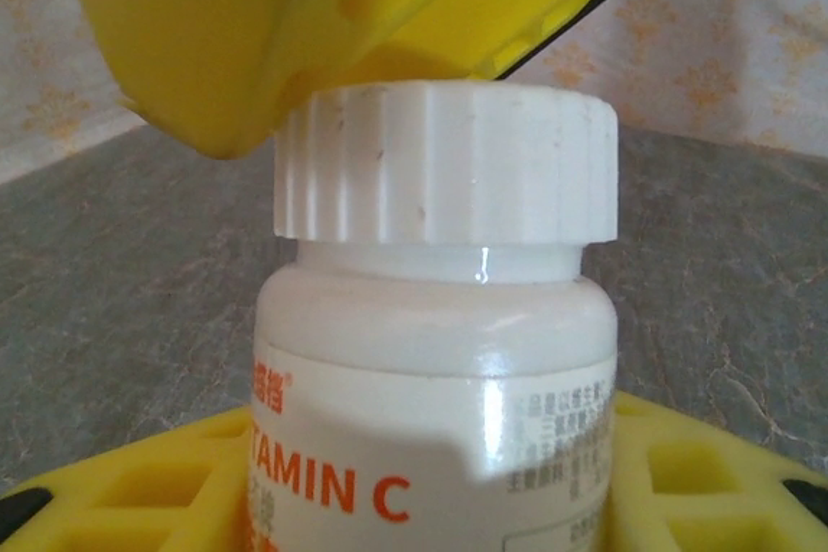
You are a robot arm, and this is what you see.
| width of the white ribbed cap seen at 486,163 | 1.5 cm |
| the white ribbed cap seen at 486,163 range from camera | 5.1 cm |
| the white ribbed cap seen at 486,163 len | 3.6 cm |
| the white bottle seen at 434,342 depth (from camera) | 5.0 cm |
